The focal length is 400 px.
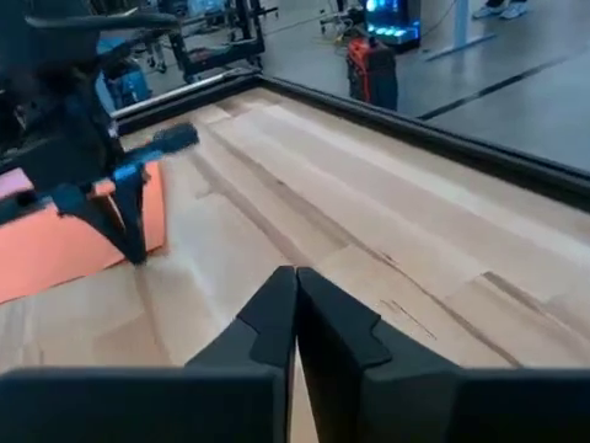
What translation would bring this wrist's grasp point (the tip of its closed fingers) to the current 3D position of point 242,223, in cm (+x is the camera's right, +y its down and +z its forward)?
(-4.9, -1.7, 24.9)

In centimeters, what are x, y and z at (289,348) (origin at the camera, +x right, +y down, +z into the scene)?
(-0.1, 2.0, 6.3)

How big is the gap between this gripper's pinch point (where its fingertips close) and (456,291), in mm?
175

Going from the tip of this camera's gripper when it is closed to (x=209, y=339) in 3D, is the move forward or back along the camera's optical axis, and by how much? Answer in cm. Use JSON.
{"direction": "forward", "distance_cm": 14.5}

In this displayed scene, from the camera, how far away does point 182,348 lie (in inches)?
9.92

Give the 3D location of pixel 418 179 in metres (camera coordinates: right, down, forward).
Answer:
(0.110, -0.038, 0.368)

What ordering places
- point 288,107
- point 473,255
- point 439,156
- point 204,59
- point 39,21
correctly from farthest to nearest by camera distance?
point 204,59
point 288,107
point 439,156
point 473,255
point 39,21

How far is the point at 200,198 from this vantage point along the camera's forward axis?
41.0 cm

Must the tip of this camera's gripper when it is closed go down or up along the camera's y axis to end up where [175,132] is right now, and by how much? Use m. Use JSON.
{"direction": "up", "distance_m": 0.092}

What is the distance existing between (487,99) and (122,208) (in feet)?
7.498

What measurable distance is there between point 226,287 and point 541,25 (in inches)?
138.14

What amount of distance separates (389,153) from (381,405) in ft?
1.261

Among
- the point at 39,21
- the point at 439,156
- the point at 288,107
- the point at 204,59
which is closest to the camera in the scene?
the point at 39,21

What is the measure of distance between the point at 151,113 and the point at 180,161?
218 millimetres

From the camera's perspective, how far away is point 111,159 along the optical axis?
0.987ft

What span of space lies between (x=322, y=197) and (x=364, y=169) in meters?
0.059

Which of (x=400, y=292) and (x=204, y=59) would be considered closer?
(x=400, y=292)

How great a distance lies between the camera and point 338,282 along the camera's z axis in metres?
0.275

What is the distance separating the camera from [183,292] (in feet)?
0.972

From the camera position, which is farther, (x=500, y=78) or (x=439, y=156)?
(x=500, y=78)

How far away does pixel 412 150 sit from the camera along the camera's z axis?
41.3 cm

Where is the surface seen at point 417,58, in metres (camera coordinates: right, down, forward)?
(0.863, -1.158, 2.903)

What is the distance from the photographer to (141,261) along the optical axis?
1.108 feet

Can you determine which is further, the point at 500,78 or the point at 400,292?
the point at 500,78

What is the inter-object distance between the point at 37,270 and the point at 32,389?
0.396m

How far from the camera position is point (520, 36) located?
9.352 ft

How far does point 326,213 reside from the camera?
0.347 m
